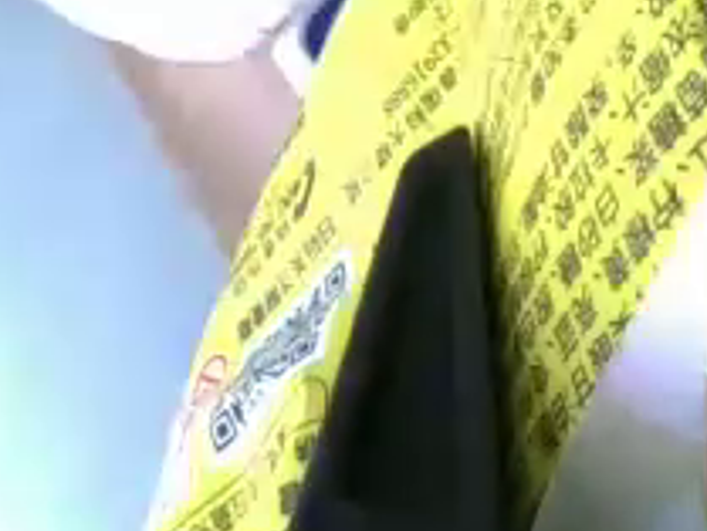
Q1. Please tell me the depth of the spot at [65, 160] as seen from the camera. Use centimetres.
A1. 176.2 centimetres.

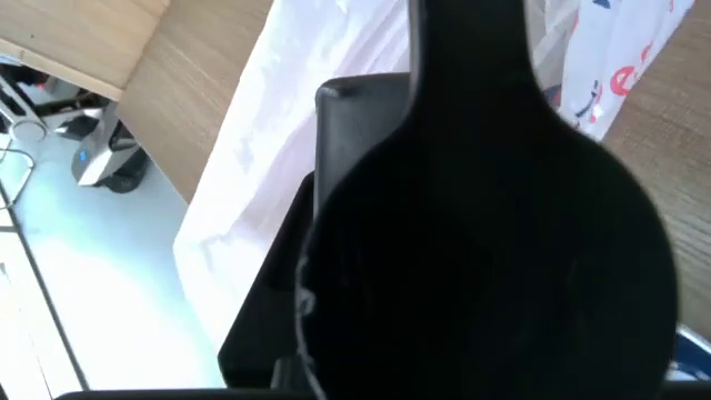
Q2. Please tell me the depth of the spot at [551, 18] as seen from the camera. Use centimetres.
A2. 23.8 centimetres.

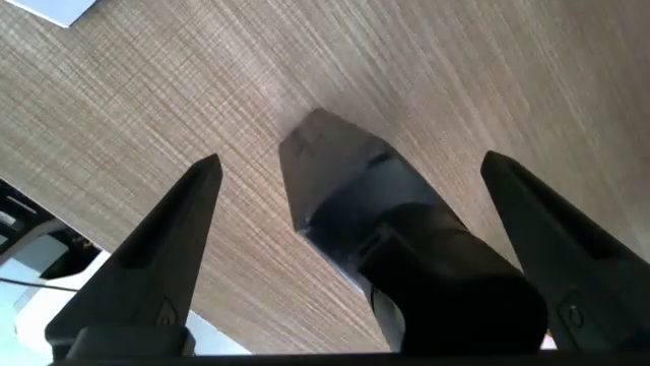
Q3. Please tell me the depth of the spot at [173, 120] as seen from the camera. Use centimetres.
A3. 16.9 centimetres.

